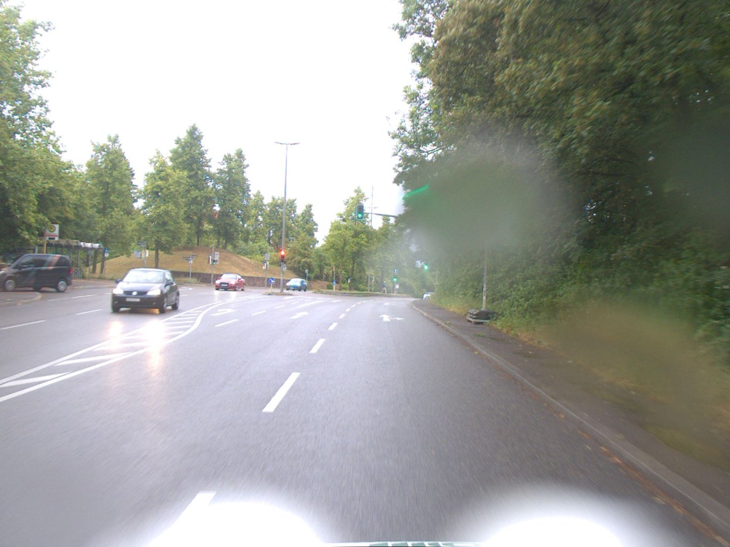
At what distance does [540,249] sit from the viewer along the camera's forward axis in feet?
55.9

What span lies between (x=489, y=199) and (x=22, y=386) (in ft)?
54.0

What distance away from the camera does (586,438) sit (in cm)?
674

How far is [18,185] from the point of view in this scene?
1513 inches

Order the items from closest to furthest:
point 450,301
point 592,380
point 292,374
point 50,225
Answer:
point 592,380, point 292,374, point 450,301, point 50,225

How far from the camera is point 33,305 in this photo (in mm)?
26897

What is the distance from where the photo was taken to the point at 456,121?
17.0m

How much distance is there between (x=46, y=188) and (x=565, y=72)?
130 feet

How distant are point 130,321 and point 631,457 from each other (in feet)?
55.5

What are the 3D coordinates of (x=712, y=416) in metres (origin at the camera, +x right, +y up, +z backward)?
(3.56, -1.39, -7.44)

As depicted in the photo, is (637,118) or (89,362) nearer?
(89,362)

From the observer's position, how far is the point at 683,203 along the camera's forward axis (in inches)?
563

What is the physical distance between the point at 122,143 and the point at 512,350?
63.8m

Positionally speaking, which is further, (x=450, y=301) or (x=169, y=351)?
(x=450, y=301)

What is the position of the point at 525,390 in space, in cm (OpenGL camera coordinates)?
(210, -145, -956)

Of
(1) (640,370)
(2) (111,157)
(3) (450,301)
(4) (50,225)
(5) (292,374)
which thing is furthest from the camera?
(2) (111,157)

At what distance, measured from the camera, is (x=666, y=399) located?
8458 millimetres

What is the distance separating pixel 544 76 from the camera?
910cm

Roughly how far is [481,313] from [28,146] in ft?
92.6

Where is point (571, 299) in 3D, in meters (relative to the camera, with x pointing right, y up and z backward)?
(4.42, -0.52, -15.58)

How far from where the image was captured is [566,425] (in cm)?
751

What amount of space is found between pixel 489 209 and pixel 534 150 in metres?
8.28

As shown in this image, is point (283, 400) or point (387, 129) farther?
point (387, 129)
